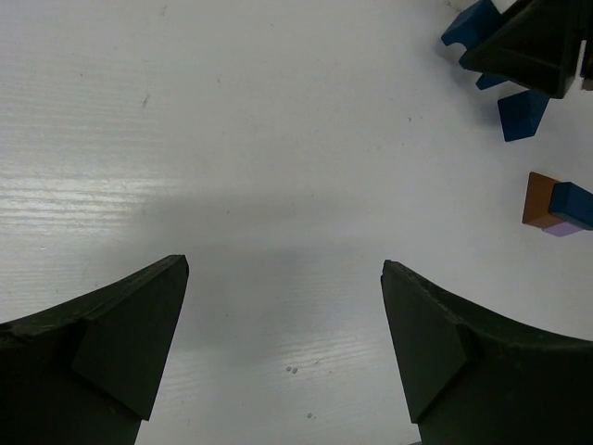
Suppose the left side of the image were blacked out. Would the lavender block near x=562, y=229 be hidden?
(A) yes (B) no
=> B
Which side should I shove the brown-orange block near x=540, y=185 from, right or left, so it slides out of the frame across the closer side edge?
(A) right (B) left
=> B
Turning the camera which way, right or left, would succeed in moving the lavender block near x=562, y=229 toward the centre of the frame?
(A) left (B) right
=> B
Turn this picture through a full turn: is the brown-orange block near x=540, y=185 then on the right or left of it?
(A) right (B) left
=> A
